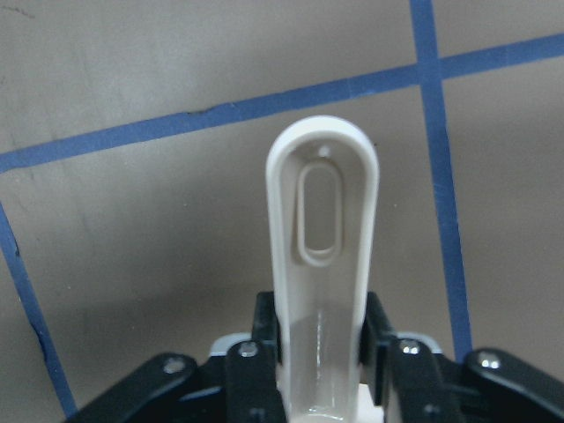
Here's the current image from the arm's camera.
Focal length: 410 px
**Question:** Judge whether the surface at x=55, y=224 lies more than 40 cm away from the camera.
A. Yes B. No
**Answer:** B.

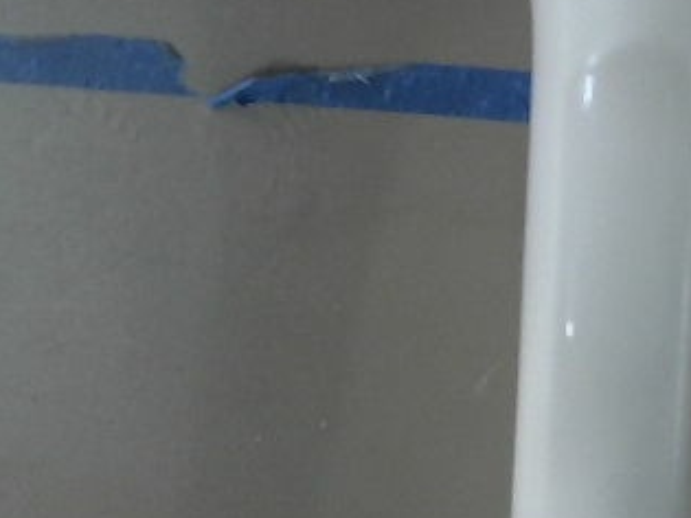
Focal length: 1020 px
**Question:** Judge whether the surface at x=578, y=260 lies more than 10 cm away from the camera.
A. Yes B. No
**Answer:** A.

